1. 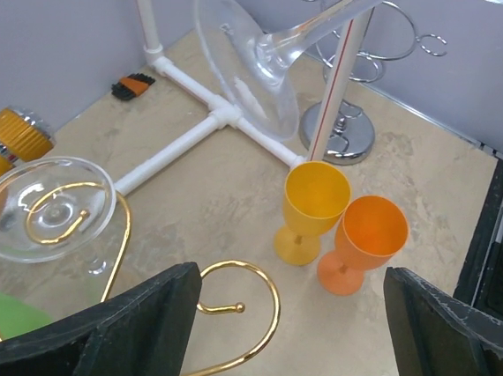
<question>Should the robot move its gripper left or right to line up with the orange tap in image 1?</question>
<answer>left</answer>
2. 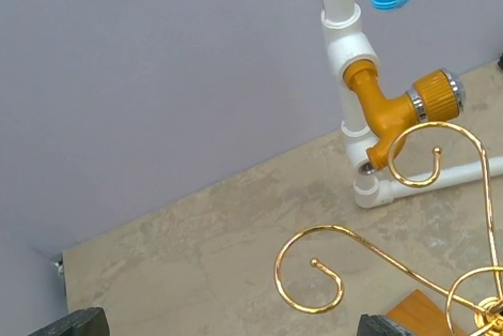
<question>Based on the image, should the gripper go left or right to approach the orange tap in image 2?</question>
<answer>right</answer>
